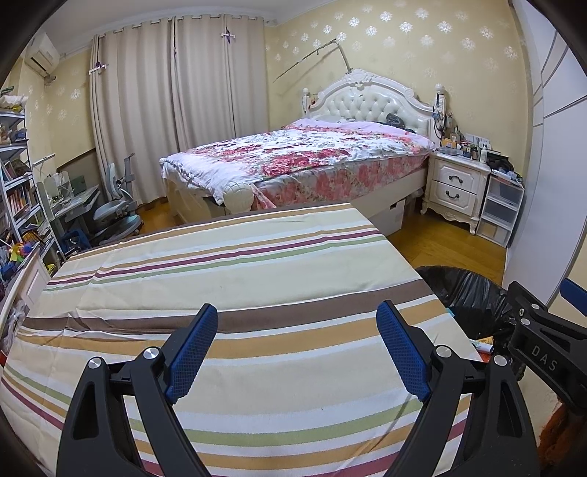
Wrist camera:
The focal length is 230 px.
Estimate the camera's range to pixel column 357, row 273. Measure in feet. Digits only. 0.9
depth check: pixel column 183, row 247 beyond pixel column 112, row 204? Yes or no? no
I want the one farther from the camera, pixel column 467, row 218 or pixel column 141, row 91. pixel column 141, row 91
Let me know the depth of pixel column 219, row 124. Measure in feet. Digits only. 8.3
Tell me the distance from the camera to pixel column 146, row 184. Measure in feet. Digits only. 7.4
Pixel column 141, row 91 to pixel column 357, row 273, how far? Measure in feet. Digits only. 9.9
